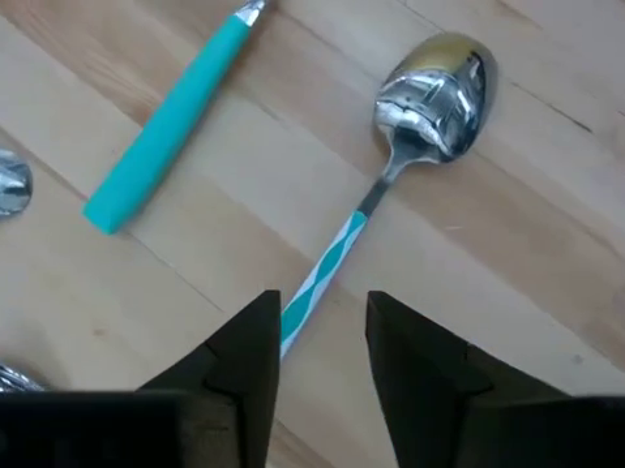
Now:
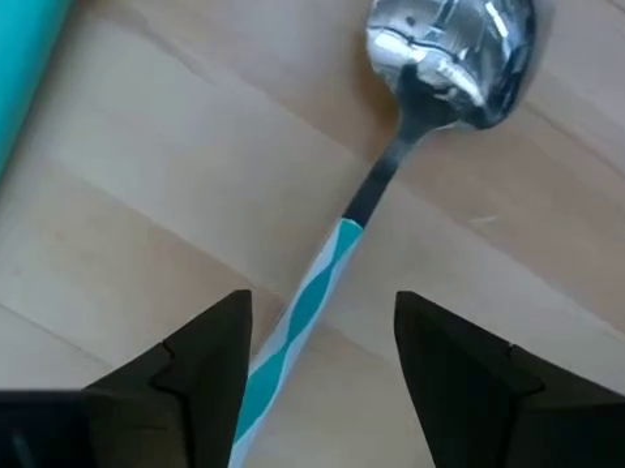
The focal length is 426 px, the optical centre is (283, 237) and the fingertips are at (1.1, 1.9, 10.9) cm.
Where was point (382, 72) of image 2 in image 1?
[383, 128]
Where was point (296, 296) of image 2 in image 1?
[323, 256]
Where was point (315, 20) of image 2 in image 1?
[351, 99]
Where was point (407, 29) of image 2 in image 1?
[405, 102]
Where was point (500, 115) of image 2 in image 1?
[459, 155]
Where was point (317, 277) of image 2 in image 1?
[337, 244]
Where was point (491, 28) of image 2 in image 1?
[457, 107]
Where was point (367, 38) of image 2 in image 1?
[377, 108]
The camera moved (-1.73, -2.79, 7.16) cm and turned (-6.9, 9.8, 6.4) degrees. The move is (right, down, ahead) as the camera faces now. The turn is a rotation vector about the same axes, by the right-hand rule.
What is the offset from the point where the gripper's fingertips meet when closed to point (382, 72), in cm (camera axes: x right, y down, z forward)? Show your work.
In image 1: (383, 128)
Lens distortion: small
Without the rotation = (383, 128) rotated by (6.9, -9.8, -6.4) degrees = (295, 68)
Disparity in x = 295 - 382 = -87 px
Pixels from centre = 295 - 283 = 12 px
Depth = (focal length * move right - pixels from centre * move ahead) / disparity = (426 * (-1.73) - 12 * 7.16) / (-87) = (-736.98 - 85.92) / (-87) = -822.9 / (-87) = 9.5 cm
Right of the camera = (x - centre x) * depth / focal length = (382 - 283) * 9.5 / 426 = 2.2 cm
Down from the camera = (y - centre y) * depth / focal length = (72 - 237) * 9.5 / 426 = -3.7 cm
Offset = (right, down, depth) - fingertips = (2.2, -3.7, 9.5) - (1.1, 1.9, 10.9) = (1.1, -5.6, -1.4) cm
Between the fingers? no
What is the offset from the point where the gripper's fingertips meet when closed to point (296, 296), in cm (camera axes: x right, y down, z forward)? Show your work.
In image 1: (323, 256)
Lens distortion: small
Without the rotation = (323, 256) rotated by (6.9, -9.8, -6.4) degrees = (249, 204)
Disparity in y = 204 - 296 = -92 px
Pixels from centre = 204 - 237 = -33 px
Depth = (focal length * move down - pixels from centre * move ahead) / disparity = (426 * (-2.79) - (-33) * 7.16) / (-92) = (-1188.54 - (-236.28)) / (-92) = -952.26 / (-92) = 10.4 cm
Right of the camera = (x - centre x) * depth / focal length = (296 - 283) * 10.4 / 426 = 0.3 cm
Down from the camera = (y - centre y) * depth / focal length = (296 - 237) * 10.4 / 426 = 1.4 cm
Offset = (right, down, depth) - fingertips = (0.3, 1.4, 10.4) - (1.1, 1.9, 10.9) = (-0.8, -0.5, -0.5) cm
Between the fingers? yes
